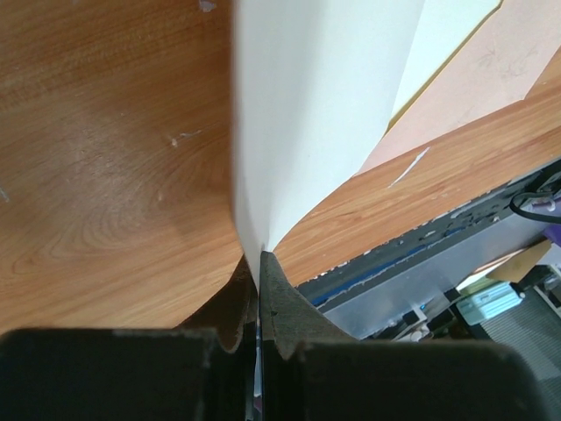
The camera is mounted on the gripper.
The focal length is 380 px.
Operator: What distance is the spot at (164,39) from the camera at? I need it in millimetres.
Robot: Approximately 91mm.
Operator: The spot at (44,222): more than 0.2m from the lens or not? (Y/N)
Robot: N.
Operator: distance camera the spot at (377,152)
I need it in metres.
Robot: Approximately 0.186m.
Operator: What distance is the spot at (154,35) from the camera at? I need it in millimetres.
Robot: Approximately 89mm.
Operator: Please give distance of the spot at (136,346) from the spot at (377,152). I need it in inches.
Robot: Approximately 6.7in.
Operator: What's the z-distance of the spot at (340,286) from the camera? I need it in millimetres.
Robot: Approximately 361mm.
